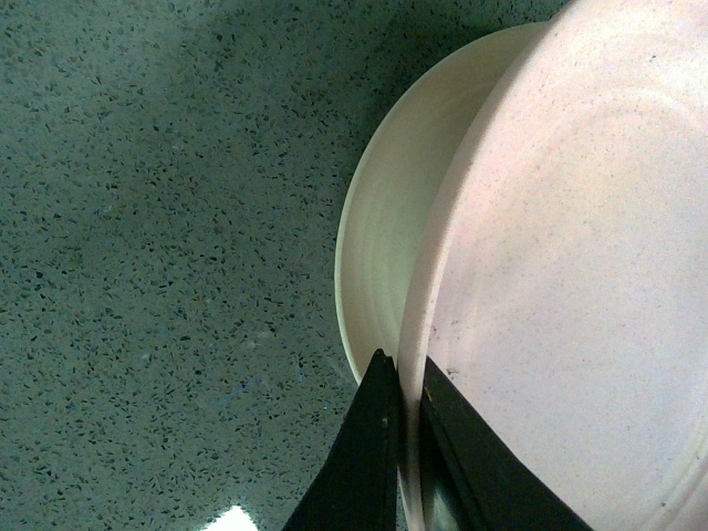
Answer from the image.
> Between pixel (656,461) and pixel (74,372), what's the distance?
A) 23.6 cm
B) 42.3 cm
A) 23.6 cm
> Less than 9.8 cm from the camera: is that where pixel (251,402) is?
A) No
B) Yes
A) No
> Kindly provide the distance between pixel (363,495) and pixel (221,443).
A) 7.3 cm
B) 10.9 cm
C) 16.3 cm
C) 16.3 cm
